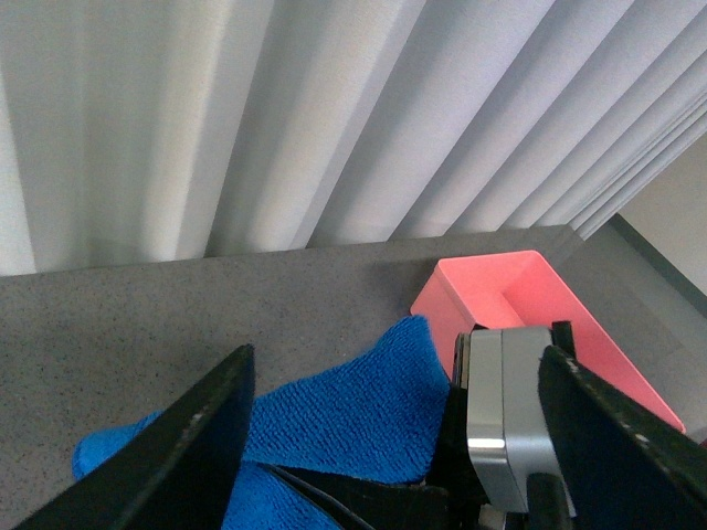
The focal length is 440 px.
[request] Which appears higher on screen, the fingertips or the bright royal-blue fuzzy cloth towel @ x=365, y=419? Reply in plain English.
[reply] The fingertips are higher in the shot.
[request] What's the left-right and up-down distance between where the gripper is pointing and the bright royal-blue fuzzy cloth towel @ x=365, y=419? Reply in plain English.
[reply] To line the gripper up with the bright royal-blue fuzzy cloth towel @ x=365, y=419, it should move 0.4 cm to the left and 6.4 cm down.
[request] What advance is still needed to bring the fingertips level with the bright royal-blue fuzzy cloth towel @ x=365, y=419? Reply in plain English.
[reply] Only counting the approach direction, the bright royal-blue fuzzy cloth towel @ x=365, y=419 is forward of the fingertip plane by 4.1 cm.
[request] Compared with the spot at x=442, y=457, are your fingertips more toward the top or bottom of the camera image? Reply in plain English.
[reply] The fingertips are nearer the top of the camera image than the spot at x=442, y=457.
